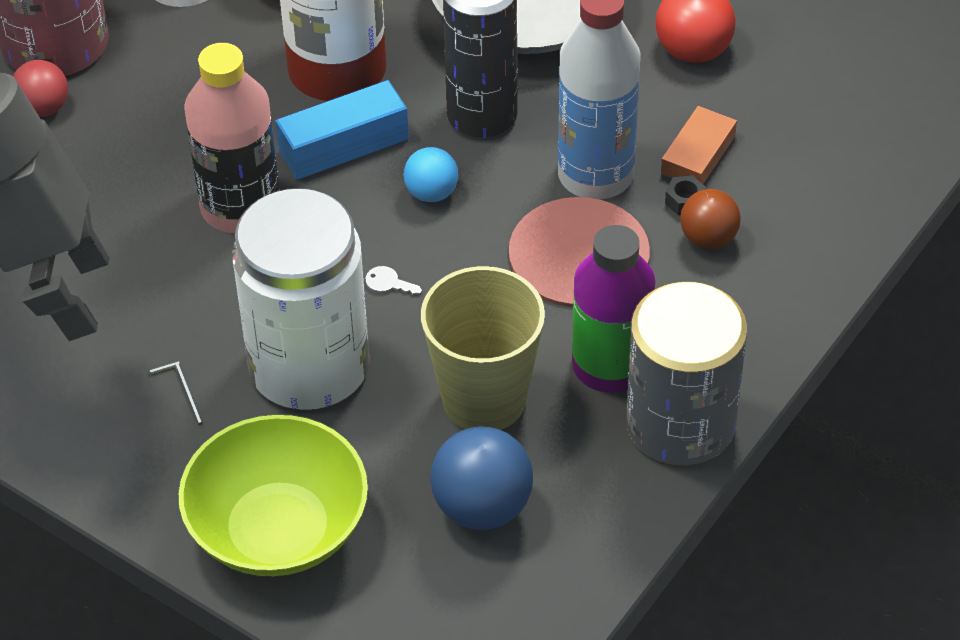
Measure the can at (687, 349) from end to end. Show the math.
True size ≈ 12.5 cm
Opposite edges: (681, 464), (691, 282)
Size in pixels = sqrt((691 - 681)^2 + (464 - 282)^2) = 182 px
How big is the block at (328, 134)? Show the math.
True size ≈ 9.8 cm
Opposite edges: (280, 151), (405, 107)
Size in pixels = sqrt((405 - 280)^2 + (151 - 107)^2) = 133 px
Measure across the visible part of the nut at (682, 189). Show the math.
True size ≈ 2.9 cm
Opposite edges: (667, 205), (694, 178)
Size in pixels = sqrt((694 - 667)^2 + (205 - 178)^2) = 38 px
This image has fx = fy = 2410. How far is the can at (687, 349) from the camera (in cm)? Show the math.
Distance from the camera = focal length * true size / size in pixels = 2410 * 12.5 / 182 = 165.5 cm
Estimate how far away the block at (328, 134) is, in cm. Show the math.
Distance from the camera = focal length * true size / size in pixels = 2410 * 9.8 / 133 = 177.6 cm
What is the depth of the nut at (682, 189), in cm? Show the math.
Distance from the camera = focal length * true size / size in pixels = 2410 * 2.9 / 38 = 183.9 cm
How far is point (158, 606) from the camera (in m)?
2.357
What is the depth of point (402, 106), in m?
1.772
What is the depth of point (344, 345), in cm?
159.9
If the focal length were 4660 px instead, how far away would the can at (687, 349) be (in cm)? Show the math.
Distance from the camera = focal length * true size / size in pixels = 4660 * 12.5 / 182 = 320.1 cm
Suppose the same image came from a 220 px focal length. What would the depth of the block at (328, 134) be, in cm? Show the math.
Distance from the camera = focal length * true size / size in pixels = 220 * 9.8 / 133 = 16.2 cm
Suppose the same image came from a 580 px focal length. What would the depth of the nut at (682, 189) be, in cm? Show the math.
Distance from the camera = focal length * true size / size in pixels = 580 * 2.9 / 38 = 44.3 cm
